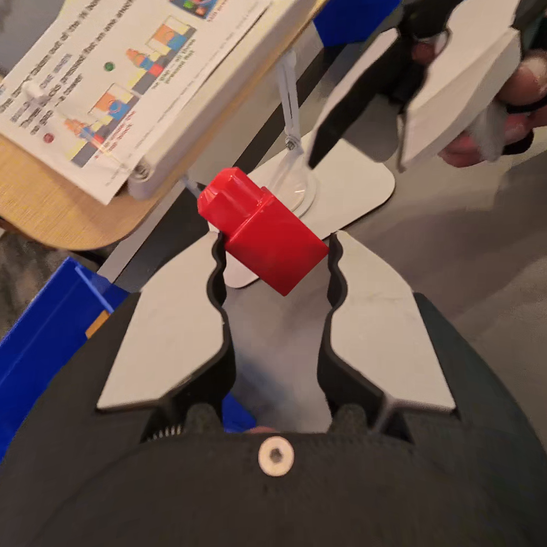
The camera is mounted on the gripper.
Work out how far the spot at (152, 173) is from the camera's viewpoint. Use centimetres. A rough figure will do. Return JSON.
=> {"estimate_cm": 18}
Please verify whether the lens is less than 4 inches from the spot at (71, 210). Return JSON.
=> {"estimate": false}
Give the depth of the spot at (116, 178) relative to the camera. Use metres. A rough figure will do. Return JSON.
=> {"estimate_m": 0.18}
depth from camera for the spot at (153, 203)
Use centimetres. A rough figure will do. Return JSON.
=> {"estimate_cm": 20}
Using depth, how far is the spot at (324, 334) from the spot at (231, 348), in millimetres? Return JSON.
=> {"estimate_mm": 26}
